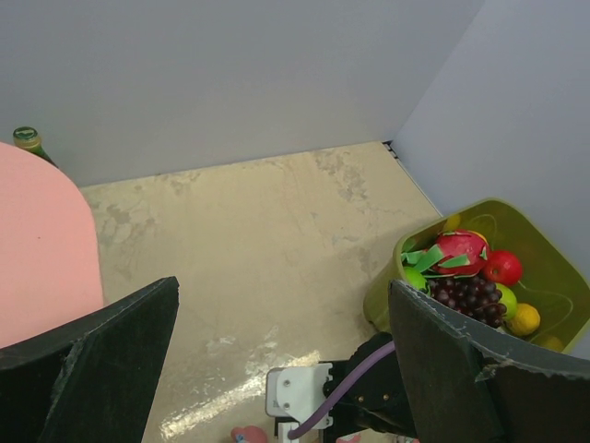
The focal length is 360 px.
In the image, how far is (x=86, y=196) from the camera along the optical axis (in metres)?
0.633

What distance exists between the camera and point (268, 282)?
0.647 metres

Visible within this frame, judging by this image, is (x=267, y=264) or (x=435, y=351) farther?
(x=267, y=264)

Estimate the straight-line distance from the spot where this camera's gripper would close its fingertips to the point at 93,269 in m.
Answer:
0.127

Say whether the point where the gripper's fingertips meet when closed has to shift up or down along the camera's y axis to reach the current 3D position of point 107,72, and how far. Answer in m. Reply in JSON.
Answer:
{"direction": "up", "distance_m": 0.239}

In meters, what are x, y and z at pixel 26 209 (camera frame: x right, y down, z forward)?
(-0.165, -0.009, 0.214)

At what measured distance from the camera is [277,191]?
783mm

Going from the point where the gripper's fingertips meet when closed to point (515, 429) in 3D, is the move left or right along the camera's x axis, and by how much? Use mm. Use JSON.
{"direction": "right", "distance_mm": 46}

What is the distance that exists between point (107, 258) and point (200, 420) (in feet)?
0.954

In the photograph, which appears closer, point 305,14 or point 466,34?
point 305,14

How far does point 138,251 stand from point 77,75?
27.8cm

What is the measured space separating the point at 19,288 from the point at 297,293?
494 millimetres

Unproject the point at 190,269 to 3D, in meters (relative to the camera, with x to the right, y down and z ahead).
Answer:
(-0.190, 0.076, 0.616)

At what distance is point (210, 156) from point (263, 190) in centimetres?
12.9

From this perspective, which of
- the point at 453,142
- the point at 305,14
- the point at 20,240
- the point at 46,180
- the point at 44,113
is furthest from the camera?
the point at 453,142

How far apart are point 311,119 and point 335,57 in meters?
0.150

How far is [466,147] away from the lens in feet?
2.865

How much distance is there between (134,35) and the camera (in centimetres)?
48.1

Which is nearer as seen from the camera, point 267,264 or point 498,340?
point 498,340

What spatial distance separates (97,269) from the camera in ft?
0.682

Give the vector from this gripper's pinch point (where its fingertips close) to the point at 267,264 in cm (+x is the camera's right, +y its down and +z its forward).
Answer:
(-5.3, 5.0, 52.0)

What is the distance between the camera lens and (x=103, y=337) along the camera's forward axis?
0.296 ft

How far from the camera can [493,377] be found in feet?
0.224

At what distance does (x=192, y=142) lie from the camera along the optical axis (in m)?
0.687

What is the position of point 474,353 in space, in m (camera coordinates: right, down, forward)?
(0.037, 0.027, 0.076)

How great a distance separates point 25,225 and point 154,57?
1.308 feet

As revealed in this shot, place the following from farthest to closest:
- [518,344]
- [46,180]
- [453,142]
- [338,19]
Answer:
[453,142] → [338,19] → [46,180] → [518,344]
